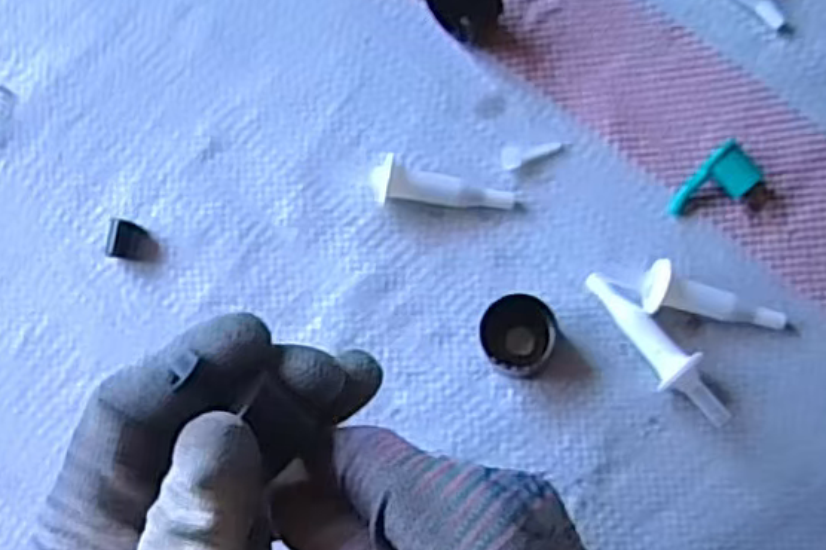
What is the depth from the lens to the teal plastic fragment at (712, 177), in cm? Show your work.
Opposite edges: (676, 217), (748, 153)
Real size parallel to the image plane ~ 3.9 cm
Size in pixels = sqrt((748 - 676)**2 + (217 - 153)**2) = 96 px
Focal length ~ 910 px
Depth = focal length * real size / size in pixels = 910 * 3.9 / 96 = 37.0 cm
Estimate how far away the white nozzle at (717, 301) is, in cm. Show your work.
Opposite edges: (650, 266), (790, 331)
Real size parallel to the image plane ~ 6.1 cm
Size in pixels = sqrt((790 - 650)**2 + (331 - 266)**2) = 154 px
Depth = focal length * real size / size in pixels = 910 * 6.1 / 154 = 36.0 cm
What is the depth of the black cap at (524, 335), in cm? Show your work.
Opposite edges: (519, 293), (519, 378)
Real size parallel to the image plane ~ 3.4 cm
Size in pixels = 378 - 293 = 85 px
Depth = focal length * real size / size in pixels = 910 * 3.4 / 85 = 36.4 cm
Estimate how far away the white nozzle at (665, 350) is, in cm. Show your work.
Opposite edges: (588, 291), (728, 408)
Real size parallel to the image plane ~ 7.2 cm
Size in pixels = sqrt((728 - 588)**2 + (408 - 291)**2) = 182 px
Depth = focal length * real size / size in pixels = 910 * 7.2 / 182 = 36.0 cm
